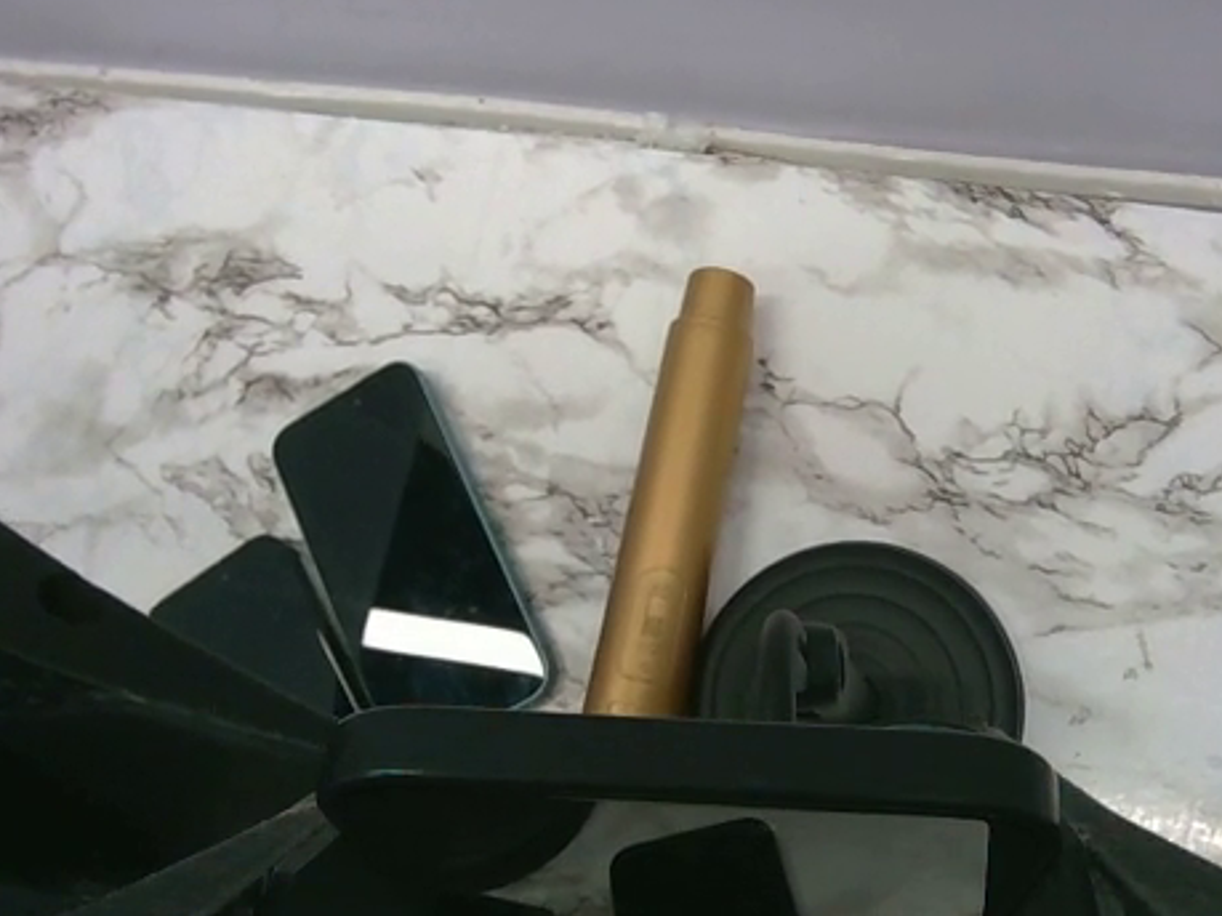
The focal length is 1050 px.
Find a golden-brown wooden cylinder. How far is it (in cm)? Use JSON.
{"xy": [669, 491], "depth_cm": 35.6}
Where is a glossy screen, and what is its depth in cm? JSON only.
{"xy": [744, 914], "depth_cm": 12.1}
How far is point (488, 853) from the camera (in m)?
0.107
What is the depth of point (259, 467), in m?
0.427
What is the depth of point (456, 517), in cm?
39.4
